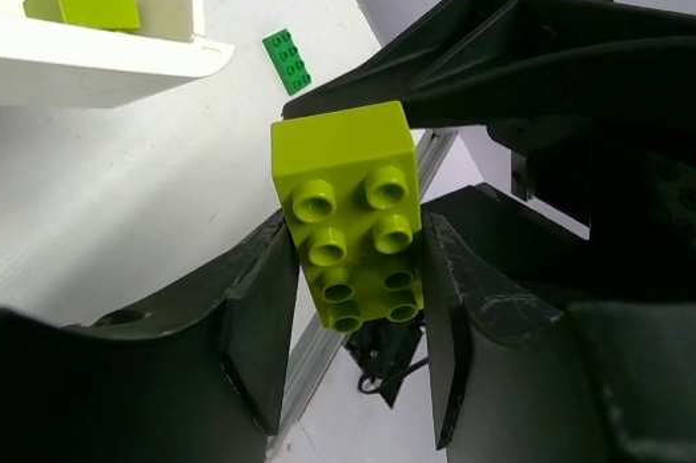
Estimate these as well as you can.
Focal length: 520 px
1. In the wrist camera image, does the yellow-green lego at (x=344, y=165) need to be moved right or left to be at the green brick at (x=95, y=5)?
Left.
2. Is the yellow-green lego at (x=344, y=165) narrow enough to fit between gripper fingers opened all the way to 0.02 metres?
No.
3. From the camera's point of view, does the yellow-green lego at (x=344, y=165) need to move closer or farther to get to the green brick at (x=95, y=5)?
Farther.
